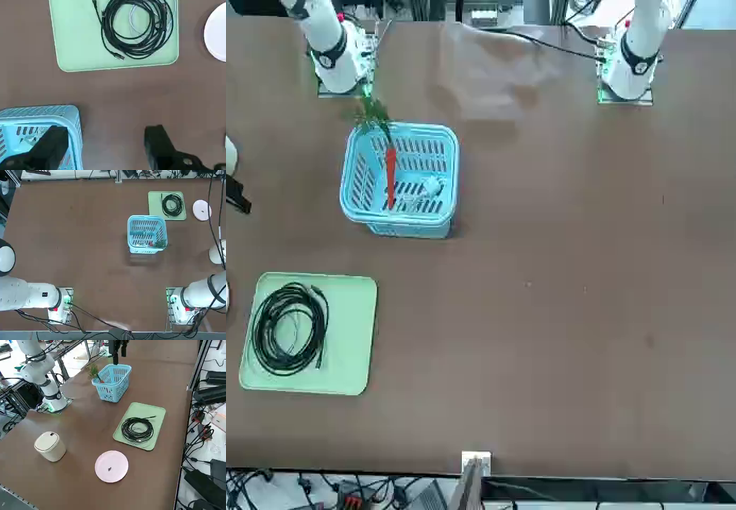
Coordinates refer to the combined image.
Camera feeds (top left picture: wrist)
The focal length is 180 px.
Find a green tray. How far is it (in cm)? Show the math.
Location: (72, 28)
Endpoints: (52, 27), (178, 18)
Apparent size = sqrt((178 - 52)^2 + (27 - 18)^2) = 126 px
Physical size: about 38.2 cm
Depth = focal length * physical size / apparent size = 180 * 38.2 / 126 = 54.6 cm
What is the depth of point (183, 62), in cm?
56.8
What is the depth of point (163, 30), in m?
0.531
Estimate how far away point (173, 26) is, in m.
0.543
